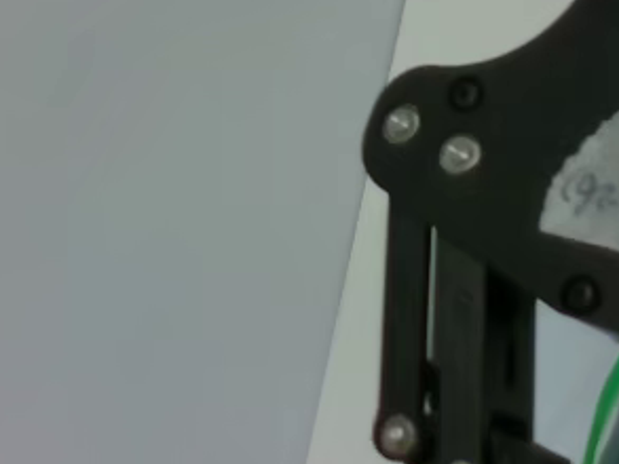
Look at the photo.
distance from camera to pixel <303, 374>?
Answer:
52.1 centimetres
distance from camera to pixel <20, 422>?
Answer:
42.0 centimetres
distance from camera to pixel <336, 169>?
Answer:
57.6 centimetres
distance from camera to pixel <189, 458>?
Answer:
46.7 centimetres
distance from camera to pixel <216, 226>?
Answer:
51.0 centimetres
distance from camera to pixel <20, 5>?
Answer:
46.4 centimetres
